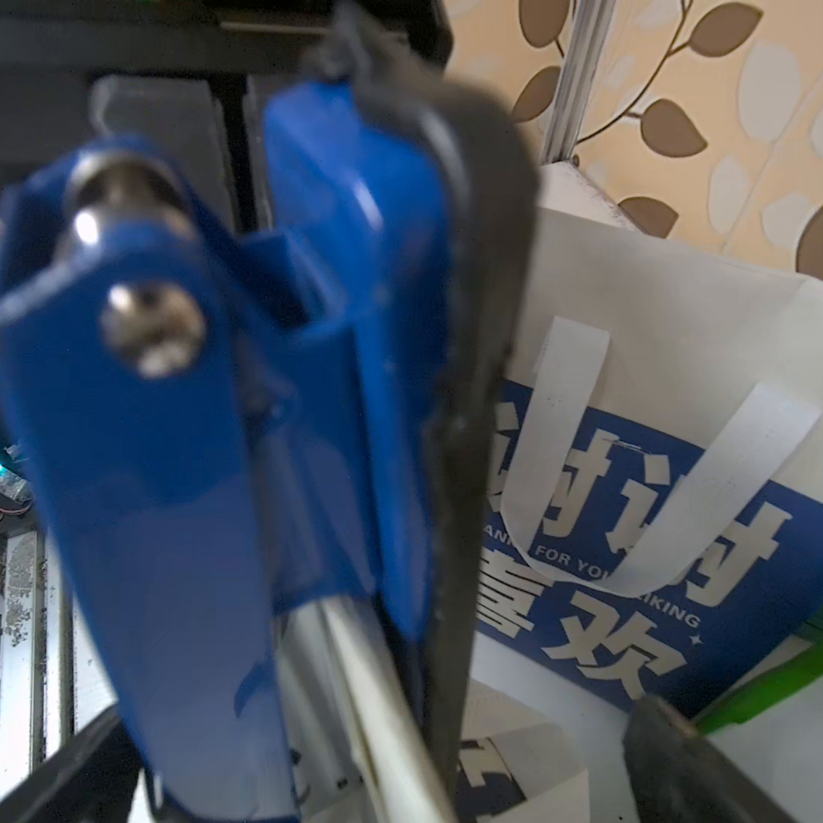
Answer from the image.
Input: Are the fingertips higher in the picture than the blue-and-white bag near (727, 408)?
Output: no
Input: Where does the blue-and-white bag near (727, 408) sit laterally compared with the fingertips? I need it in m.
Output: 0.148 m right
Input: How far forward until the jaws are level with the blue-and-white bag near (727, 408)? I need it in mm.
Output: 137 mm
